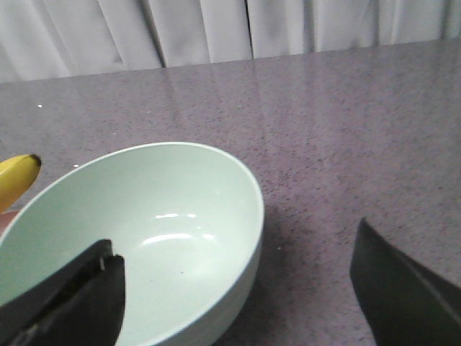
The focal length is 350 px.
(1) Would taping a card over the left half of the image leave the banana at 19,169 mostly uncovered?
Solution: No
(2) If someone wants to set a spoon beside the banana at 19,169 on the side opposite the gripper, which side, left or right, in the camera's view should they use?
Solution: Left
